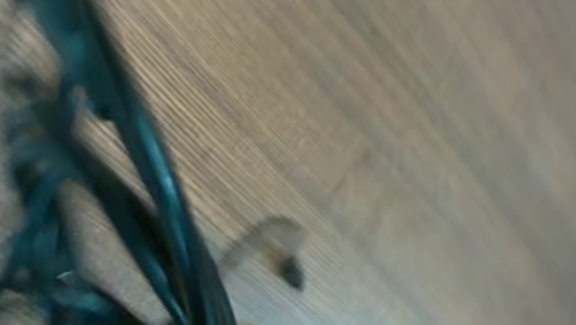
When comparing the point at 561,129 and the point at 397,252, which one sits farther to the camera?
the point at 561,129

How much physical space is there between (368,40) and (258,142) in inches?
3.78

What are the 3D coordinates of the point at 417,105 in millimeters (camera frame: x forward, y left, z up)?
(351, -79, 35)

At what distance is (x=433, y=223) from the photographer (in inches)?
14.29

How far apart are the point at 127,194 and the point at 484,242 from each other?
261 mm

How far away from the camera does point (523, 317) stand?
425 millimetres

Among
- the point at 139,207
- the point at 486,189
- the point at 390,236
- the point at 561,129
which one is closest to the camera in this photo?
the point at 139,207

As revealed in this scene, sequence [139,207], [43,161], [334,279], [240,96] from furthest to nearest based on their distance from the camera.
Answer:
1. [334,279]
2. [240,96]
3. [139,207]
4. [43,161]

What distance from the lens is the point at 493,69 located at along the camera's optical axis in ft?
1.297

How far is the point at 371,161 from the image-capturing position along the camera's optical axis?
32.9 cm

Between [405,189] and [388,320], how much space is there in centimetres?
8.0

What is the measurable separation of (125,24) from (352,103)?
13.7 cm

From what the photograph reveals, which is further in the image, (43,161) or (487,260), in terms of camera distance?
(487,260)

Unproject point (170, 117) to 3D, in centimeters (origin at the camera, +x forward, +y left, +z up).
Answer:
(25.2, 5.5, 2.1)

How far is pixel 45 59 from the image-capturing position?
0.713 ft

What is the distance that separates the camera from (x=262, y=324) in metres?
0.285

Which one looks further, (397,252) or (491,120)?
(491,120)

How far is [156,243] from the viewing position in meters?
0.251

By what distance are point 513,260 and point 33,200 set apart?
0.337 m

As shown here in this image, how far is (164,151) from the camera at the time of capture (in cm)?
25.0

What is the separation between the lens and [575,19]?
0.458 meters

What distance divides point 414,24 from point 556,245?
222mm

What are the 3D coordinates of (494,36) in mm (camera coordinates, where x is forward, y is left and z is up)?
(396, -141, 87)
